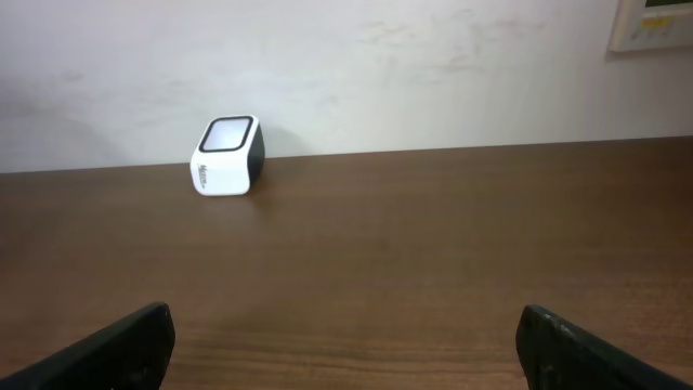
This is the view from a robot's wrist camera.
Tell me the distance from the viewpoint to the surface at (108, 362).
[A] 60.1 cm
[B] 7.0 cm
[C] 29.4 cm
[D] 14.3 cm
[B] 7.0 cm
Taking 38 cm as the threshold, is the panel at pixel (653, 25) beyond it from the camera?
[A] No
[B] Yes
[B] Yes
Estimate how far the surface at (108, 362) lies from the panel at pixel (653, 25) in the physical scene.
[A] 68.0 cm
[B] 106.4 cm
[A] 68.0 cm
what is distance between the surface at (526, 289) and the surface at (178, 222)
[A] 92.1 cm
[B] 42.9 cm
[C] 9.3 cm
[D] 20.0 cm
[B] 42.9 cm
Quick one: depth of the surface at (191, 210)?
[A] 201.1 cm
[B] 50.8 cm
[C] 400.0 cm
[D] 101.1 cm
[B] 50.8 cm
